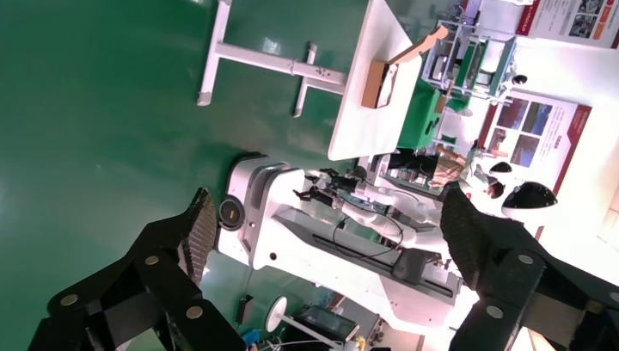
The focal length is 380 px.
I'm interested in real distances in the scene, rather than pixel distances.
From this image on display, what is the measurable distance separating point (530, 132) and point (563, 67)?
0.795 m

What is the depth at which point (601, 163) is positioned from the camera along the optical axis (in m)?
4.435

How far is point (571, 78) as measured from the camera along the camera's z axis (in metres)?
4.351

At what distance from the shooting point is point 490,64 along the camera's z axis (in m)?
4.177

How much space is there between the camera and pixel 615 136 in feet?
14.136

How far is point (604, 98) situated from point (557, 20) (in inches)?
42.73

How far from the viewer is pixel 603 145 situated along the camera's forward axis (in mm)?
4378

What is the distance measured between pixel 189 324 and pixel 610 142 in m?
5.528

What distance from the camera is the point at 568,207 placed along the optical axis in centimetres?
468.5

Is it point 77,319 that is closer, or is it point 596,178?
point 77,319

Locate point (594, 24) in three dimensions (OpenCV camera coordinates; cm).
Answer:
(293.8, -155.6, 389.3)

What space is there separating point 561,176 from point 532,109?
2.929ft

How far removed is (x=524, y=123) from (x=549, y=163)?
0.575m

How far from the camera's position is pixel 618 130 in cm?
428.8

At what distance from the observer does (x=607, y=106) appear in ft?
14.021

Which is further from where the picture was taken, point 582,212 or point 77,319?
point 582,212

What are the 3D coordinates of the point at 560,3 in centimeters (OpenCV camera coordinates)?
(263.8, -180.1, 395.9)

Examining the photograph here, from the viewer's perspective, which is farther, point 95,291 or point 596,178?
point 596,178

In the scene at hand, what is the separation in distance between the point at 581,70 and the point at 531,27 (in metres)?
0.826

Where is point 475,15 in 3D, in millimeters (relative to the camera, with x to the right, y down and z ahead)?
(1879, -1814, 4260)

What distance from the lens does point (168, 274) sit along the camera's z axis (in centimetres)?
9.5
